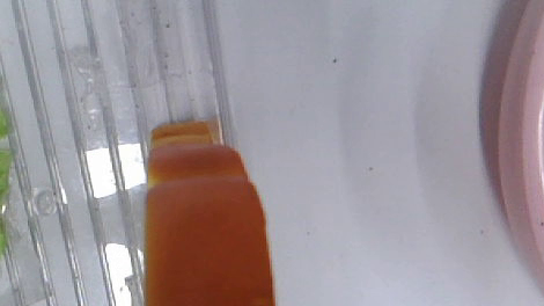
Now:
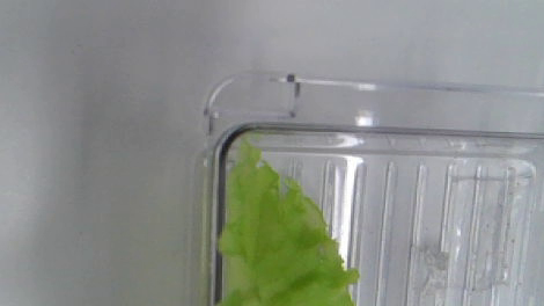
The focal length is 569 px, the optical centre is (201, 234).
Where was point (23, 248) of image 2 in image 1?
out of view
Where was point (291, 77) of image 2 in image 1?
out of view
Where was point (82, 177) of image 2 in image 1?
out of view
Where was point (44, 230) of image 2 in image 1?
out of view
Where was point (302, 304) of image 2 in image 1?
out of view
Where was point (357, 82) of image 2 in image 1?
out of view
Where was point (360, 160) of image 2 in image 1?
out of view
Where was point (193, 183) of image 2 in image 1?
out of view
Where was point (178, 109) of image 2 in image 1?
out of view
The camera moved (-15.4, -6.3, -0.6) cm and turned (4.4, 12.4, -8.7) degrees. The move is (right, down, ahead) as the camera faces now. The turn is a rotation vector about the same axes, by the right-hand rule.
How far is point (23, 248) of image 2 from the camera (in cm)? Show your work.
Same point in image 1: out of view, so can't triangulate
Depth by eye: about 16.6 cm
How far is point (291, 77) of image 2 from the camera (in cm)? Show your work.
Same point in image 1: out of view, so can't triangulate
Depth by eye: about 17.6 cm
